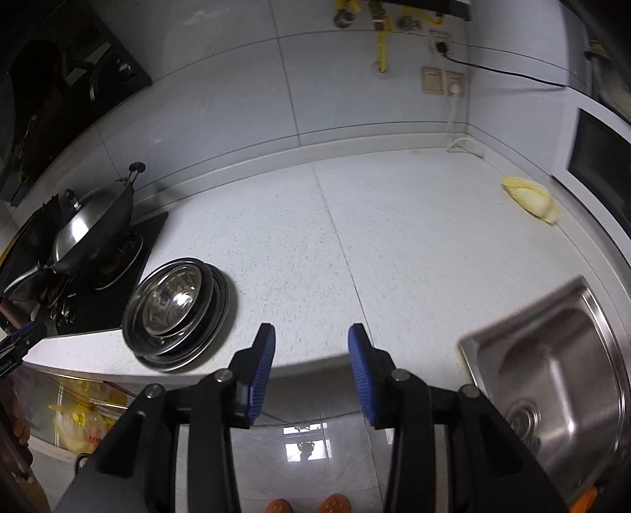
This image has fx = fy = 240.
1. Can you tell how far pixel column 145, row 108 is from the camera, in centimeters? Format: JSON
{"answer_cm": 44.0}
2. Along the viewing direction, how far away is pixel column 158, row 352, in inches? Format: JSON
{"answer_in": 10.0}
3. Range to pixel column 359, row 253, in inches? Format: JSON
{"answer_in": 15.3}
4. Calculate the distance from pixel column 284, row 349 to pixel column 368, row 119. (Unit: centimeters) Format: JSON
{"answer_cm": 63.2}
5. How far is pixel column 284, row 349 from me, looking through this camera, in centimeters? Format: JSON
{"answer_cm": 30.0}
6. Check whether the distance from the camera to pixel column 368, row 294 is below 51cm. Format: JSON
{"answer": true}
